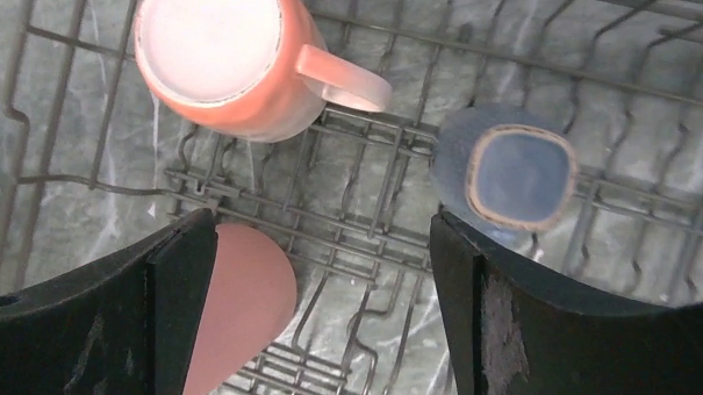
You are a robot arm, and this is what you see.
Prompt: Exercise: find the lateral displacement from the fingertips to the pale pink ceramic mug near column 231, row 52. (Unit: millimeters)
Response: 47 millimeters left

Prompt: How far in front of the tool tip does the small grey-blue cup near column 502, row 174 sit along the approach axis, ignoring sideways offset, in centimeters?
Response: ~3.4 centimeters

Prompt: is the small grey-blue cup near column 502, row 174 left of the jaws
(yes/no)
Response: no

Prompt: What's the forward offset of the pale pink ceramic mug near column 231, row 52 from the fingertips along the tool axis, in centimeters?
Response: ~9.0 centimeters

